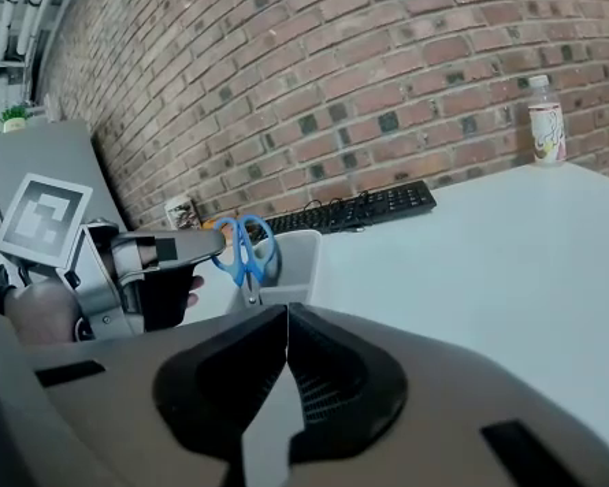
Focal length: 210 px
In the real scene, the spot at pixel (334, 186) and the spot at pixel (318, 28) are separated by 381 millimeters, point to point.
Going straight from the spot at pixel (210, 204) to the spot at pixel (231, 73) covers 416 millimeters.
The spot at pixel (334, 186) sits 498 millimeters from the camera.
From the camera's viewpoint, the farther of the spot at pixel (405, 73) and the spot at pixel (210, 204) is the spot at pixel (210, 204).
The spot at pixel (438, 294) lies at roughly 205 millimeters from the camera.
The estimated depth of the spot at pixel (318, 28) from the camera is 304 millimeters.
